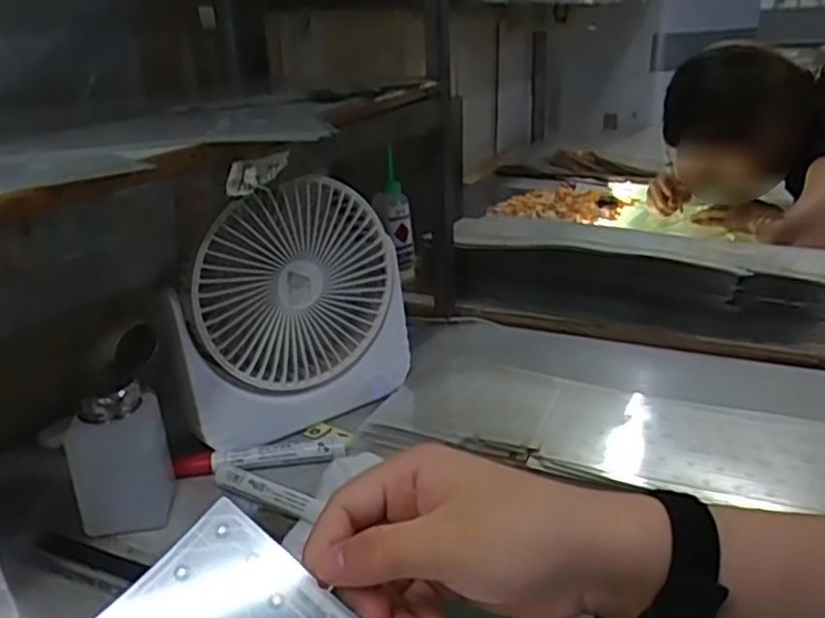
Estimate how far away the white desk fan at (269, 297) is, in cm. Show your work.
Endpoints: (159, 337), (396, 257)
True size ≈ 19.7 cm
Apparent size = √((396 − 159)² + (337 − 257)²) = 250 px
Focal length ≈ 710 px
Depth = focal length × true size ÷ apparent size = 710 × 19.7 ÷ 250 = 55.9 cm
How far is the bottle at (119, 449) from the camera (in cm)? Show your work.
Endpoints: (113, 393), (144, 531)
True size ≈ 9.3 cm
Apparent size = √((144 − 113)² + (531 − 393)²) = 141 px
Depth = focal length × true size ÷ apparent size = 710 × 9.3 ÷ 141 = 46.8 cm
